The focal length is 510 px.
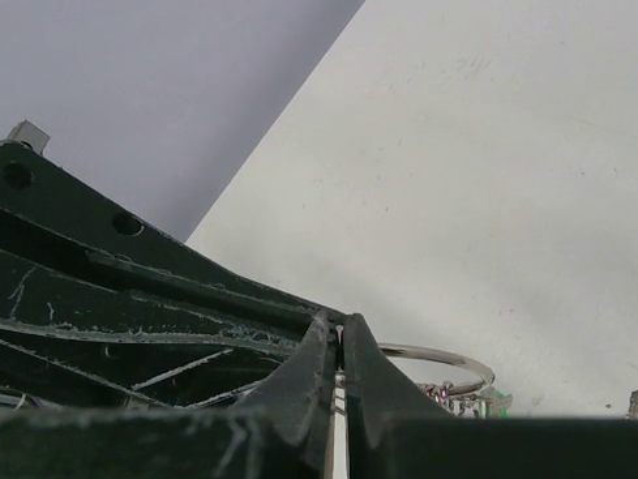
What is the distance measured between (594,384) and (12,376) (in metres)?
0.387

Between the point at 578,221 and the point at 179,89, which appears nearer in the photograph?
the point at 578,221

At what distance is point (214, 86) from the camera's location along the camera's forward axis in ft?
2.550

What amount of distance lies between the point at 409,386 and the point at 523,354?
0.376 metres

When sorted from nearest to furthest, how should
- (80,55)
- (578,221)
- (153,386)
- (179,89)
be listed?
(153,386) → (578,221) → (80,55) → (179,89)

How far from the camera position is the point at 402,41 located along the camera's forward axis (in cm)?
69.4

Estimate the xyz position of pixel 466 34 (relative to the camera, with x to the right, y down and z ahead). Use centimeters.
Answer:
(18.3, -25.3, 62.9)

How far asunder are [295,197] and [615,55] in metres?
0.399

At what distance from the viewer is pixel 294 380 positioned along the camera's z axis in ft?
0.303

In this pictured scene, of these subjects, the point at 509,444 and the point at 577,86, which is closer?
the point at 509,444

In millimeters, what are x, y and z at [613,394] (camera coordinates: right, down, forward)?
(225, 119, 368)

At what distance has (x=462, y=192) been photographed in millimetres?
531

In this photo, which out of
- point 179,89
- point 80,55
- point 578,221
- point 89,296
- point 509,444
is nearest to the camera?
point 509,444

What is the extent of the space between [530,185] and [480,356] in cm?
17.5

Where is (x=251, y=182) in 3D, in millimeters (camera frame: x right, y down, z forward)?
(-99, -84, 760)

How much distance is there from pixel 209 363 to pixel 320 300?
0.417m

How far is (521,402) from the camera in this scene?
1.331 ft

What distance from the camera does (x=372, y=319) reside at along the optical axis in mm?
530

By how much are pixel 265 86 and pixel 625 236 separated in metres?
0.586

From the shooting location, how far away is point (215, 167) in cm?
83.6

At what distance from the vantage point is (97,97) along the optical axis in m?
0.695

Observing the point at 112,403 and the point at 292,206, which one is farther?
the point at 292,206

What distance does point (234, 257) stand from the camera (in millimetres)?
711
